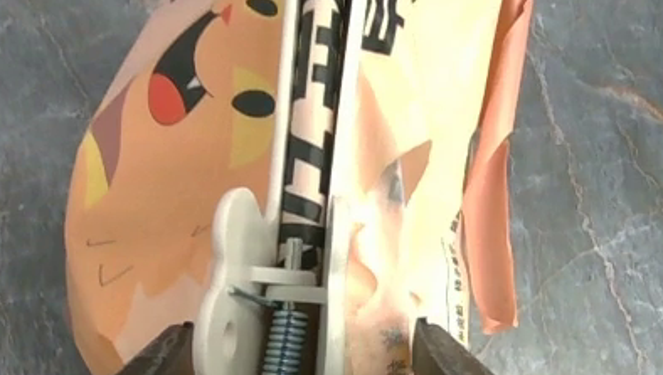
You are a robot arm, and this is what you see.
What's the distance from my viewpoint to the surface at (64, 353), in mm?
The camera is 257 mm from the surface at (64, 353).
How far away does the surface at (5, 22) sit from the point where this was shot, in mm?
That's 315 mm.
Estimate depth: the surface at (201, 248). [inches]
The surface at (201, 248) sits about 7.0 in away.
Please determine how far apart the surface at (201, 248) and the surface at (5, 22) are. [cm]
It's about 19.4 cm.
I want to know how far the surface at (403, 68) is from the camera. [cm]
I'd say 15.2 cm.
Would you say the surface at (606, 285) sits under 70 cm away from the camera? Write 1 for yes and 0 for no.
1
